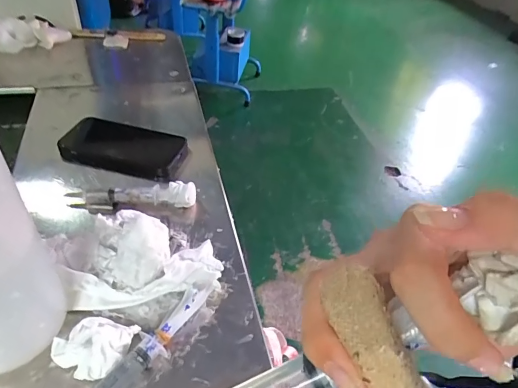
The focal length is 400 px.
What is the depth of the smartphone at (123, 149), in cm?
50.0
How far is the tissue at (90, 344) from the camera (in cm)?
30.7
